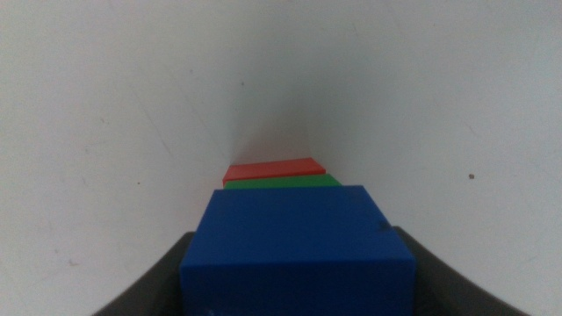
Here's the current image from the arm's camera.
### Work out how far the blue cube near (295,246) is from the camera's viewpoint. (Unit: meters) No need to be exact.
About 0.10m from the camera.

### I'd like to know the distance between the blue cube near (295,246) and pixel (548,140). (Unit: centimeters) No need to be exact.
About 21cm.

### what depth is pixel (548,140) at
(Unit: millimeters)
It's roughly 241mm from the lens.

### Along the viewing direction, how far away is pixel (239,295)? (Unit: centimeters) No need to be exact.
The depth is 9cm.

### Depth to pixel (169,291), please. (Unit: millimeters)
Close to 85mm.

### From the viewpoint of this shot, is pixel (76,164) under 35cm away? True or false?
True.

